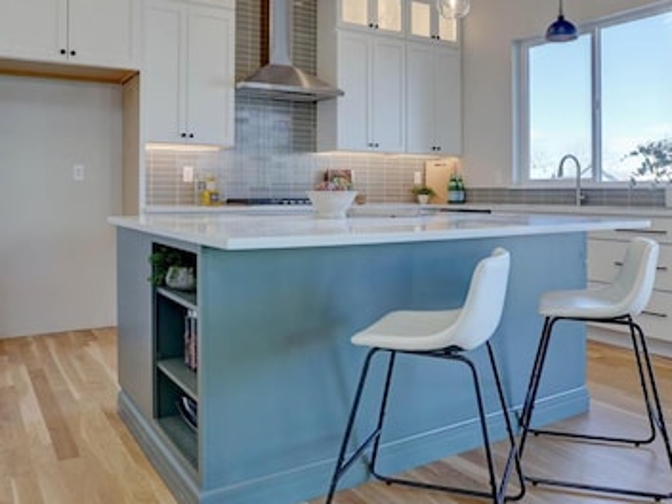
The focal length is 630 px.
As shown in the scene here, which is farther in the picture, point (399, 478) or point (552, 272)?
point (552, 272)

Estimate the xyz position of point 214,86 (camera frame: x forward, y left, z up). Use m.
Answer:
(4.61, 0.89, 1.22)

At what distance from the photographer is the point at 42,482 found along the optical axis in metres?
2.24

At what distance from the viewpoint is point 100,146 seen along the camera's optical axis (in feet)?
15.1

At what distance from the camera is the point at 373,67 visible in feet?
17.4

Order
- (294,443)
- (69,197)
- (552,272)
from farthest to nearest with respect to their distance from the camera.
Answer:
1. (69,197)
2. (552,272)
3. (294,443)

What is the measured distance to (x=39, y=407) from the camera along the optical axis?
9.86 feet

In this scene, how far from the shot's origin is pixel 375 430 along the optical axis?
2.23 metres

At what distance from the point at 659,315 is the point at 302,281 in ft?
8.87

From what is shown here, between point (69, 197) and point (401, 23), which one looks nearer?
point (69, 197)

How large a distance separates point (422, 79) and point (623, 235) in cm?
238

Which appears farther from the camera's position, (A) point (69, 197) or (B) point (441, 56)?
(B) point (441, 56)

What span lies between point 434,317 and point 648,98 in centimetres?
336

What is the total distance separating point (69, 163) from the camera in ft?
14.8

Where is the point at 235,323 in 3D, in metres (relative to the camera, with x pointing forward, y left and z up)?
(1.96, 0.30, -0.21)

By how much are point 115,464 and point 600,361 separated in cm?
275

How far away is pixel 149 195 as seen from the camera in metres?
4.66

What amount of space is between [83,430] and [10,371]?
117 cm

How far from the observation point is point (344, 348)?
2.18m

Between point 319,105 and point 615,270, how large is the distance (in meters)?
2.73

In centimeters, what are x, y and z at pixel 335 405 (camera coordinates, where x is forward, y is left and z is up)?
(216, 0, -51)

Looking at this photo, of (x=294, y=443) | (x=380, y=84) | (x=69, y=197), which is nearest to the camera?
(x=294, y=443)

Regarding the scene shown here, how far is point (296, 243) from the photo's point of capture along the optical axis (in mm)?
1730
